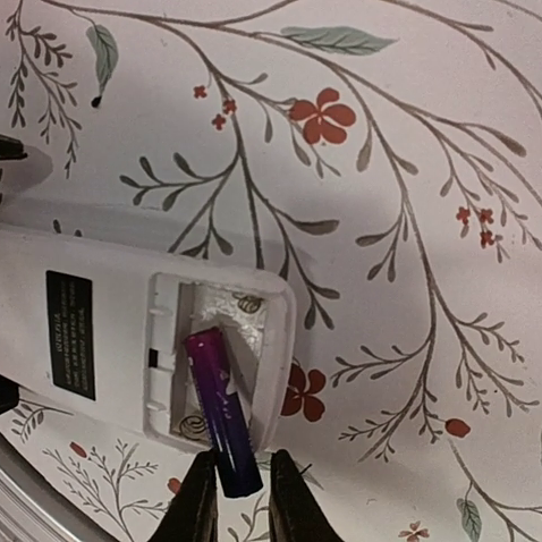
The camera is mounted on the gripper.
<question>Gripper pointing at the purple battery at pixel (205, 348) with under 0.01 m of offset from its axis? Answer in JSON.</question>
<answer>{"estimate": false}</answer>
